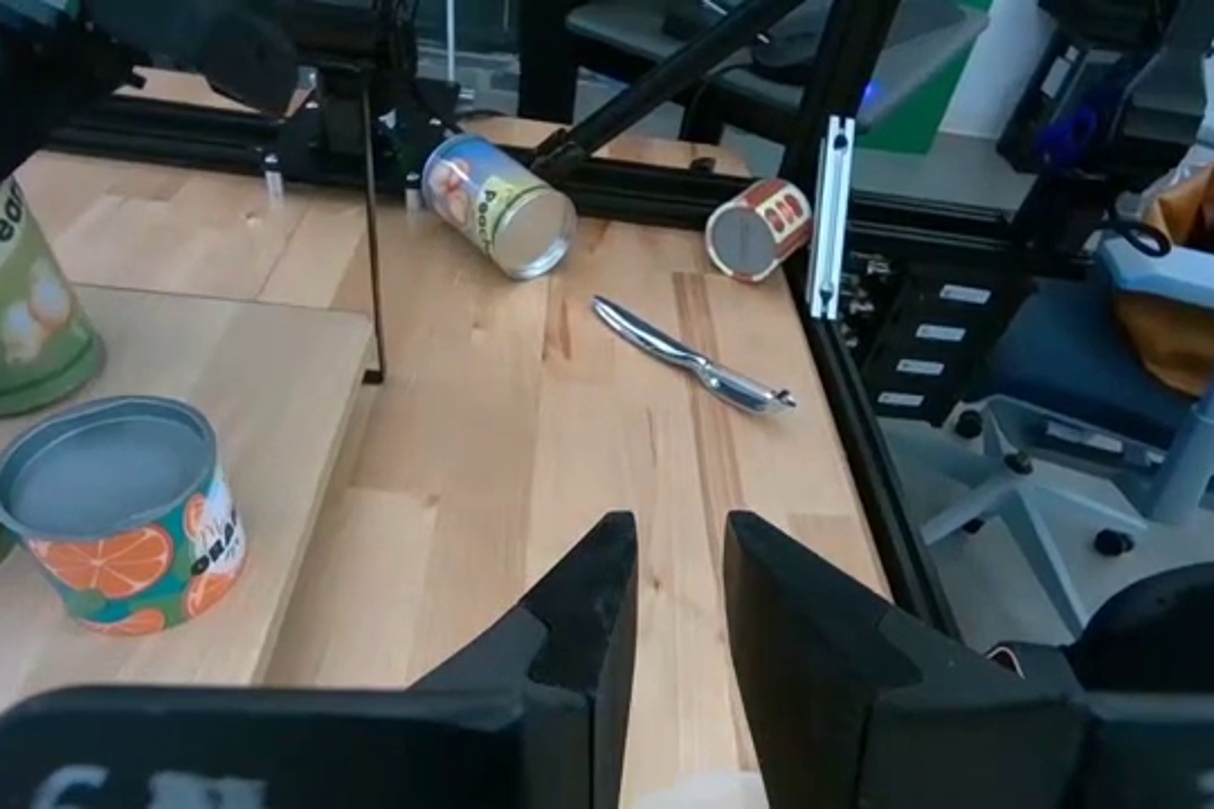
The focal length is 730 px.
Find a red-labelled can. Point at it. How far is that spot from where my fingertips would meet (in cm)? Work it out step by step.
Where the fingertips would meet: at (677, 539), depth ≈ 11.0 cm
Red-labelled can: at (760, 225), depth ≈ 53.9 cm
Forward = object depth − fingertip depth = 53.9 − 11.0 = 42.9 cm
Right of the fingertips ≈ 10.2 cm
Down from the fingertips ≈ -15.7 cm
Distance = √(forward² + right² + down²) = √(42.9² + 10.2² + (-15.7)²) = 46.8 cm
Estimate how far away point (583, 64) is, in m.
0.849
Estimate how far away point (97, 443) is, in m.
0.251
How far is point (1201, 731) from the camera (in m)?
0.035
